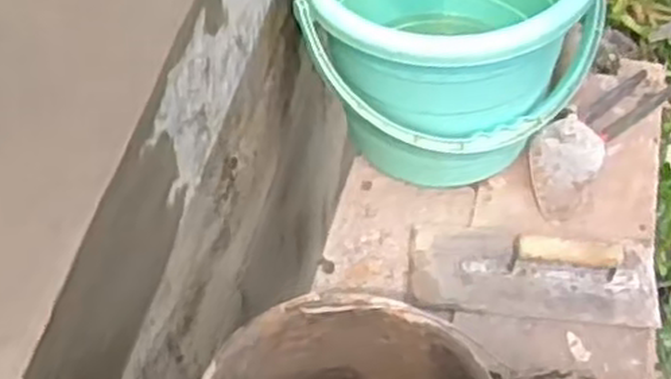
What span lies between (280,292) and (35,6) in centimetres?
86.2

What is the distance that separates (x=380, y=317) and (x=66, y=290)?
1.235 ft

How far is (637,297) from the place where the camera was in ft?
3.073

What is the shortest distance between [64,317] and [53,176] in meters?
0.083

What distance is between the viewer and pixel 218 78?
678 millimetres

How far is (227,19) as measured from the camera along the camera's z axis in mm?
661

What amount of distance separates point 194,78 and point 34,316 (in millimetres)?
234

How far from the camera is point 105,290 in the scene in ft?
1.713

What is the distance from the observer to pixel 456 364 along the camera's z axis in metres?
0.759

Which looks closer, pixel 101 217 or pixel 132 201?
pixel 101 217

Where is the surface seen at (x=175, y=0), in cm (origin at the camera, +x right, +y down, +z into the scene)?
(-10.8, -12.8, 56.1)

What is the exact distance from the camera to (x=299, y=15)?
86.7 centimetres

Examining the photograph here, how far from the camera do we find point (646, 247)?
3.202 feet

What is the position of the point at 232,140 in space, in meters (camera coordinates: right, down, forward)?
(-0.107, -0.050, 0.867)

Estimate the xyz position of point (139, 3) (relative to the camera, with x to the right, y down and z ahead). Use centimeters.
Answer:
(-13.2, -12.5, 55.7)

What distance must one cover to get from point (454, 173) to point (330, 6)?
278 mm

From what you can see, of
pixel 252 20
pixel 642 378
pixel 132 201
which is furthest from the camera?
pixel 642 378

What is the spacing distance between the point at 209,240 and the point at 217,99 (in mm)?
229

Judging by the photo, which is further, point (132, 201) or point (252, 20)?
point (252, 20)

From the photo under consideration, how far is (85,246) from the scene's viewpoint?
1.557 feet

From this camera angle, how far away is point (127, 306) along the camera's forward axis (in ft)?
1.838

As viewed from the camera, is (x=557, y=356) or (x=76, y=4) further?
(x=557, y=356)

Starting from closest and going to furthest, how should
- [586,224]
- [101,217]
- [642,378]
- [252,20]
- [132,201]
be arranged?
[101,217] < [132,201] < [252,20] < [642,378] < [586,224]
